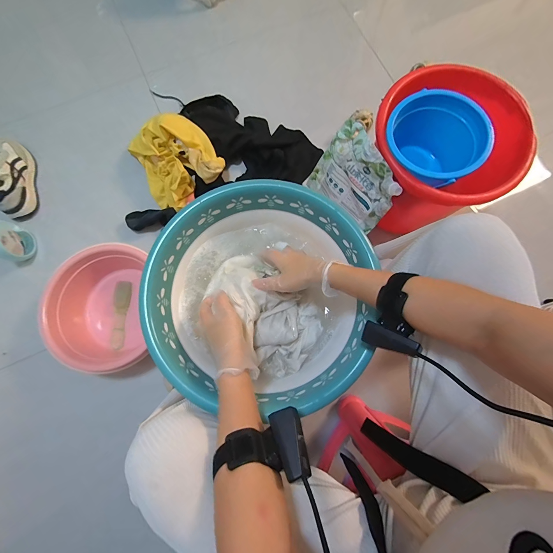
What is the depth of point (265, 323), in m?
0.454
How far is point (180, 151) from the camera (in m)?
0.777
